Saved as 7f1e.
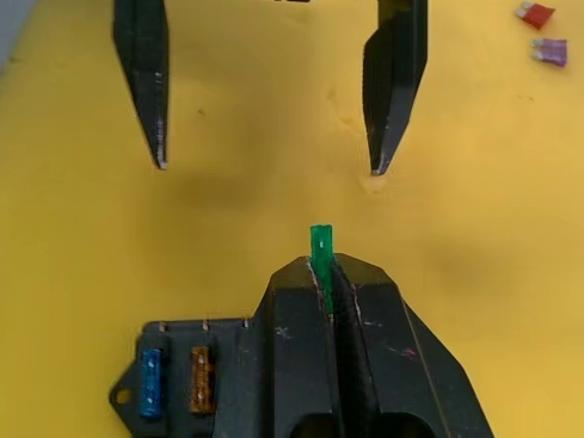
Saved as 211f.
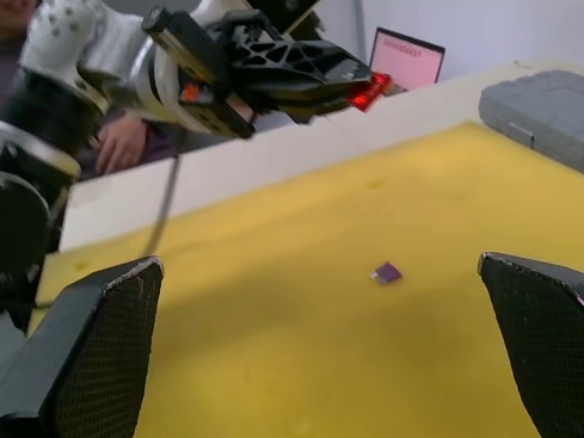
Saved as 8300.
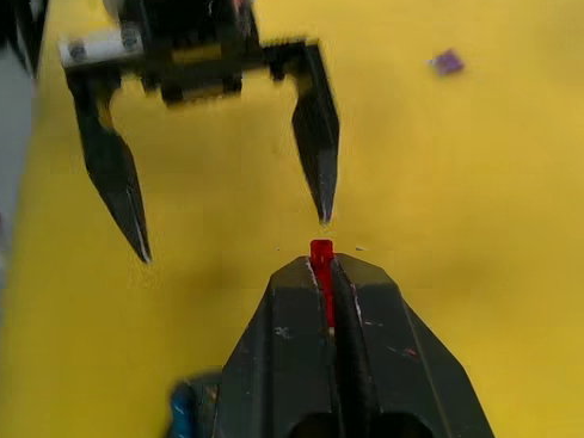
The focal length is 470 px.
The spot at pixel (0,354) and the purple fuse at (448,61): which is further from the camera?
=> The purple fuse at (448,61).
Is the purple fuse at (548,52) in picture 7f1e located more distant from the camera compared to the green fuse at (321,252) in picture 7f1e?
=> Yes.
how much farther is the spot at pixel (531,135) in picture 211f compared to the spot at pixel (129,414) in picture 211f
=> 46.2cm.
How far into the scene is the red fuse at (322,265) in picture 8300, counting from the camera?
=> 9.1cm.
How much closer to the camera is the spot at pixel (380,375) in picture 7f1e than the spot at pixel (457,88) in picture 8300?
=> 24.8cm.
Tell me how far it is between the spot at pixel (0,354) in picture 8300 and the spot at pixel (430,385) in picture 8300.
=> 24.0cm.
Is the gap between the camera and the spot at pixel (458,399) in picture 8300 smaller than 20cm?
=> Yes.
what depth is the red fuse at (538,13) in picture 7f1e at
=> 29.1cm.
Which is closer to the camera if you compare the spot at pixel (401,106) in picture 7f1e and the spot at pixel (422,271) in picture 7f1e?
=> The spot at pixel (401,106) in picture 7f1e.
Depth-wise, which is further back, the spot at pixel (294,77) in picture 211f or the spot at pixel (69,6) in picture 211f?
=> The spot at pixel (69,6) in picture 211f.
